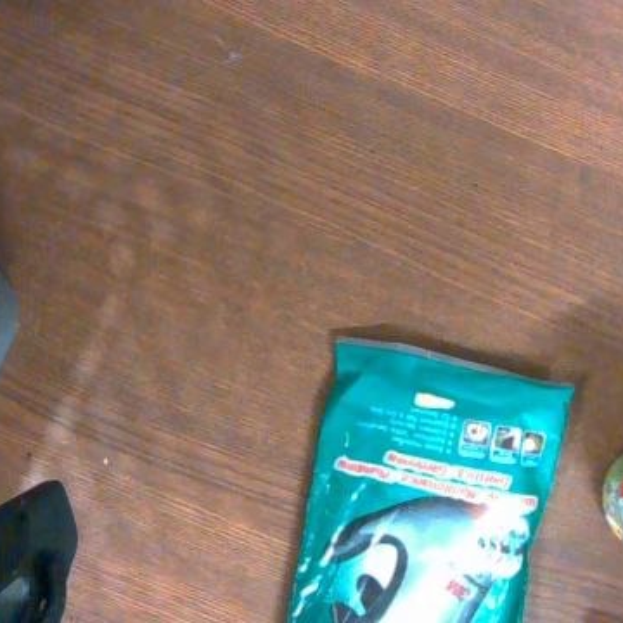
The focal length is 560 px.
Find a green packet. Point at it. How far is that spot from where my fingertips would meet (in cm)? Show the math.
Where the fingertips would meet: at (349, 511), depth: about 9.5 cm
Green packet: at (443, 426), depth: about 31.2 cm
Ahead = object depth - fingertip depth = 31.2 - 9.5 = 21.7 cm
Right of the fingertips: about 5.0 cm
Down from the fingertips: about 3.0 cm
Straight-line distance = sqrt(ahead^2 + right^2 + down^2) = sqrt(21.7^2 + 5.0^2 + 3.0^2) = 22.5 cm
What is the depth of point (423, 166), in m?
0.350
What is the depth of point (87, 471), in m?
0.324
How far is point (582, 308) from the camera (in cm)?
34.7
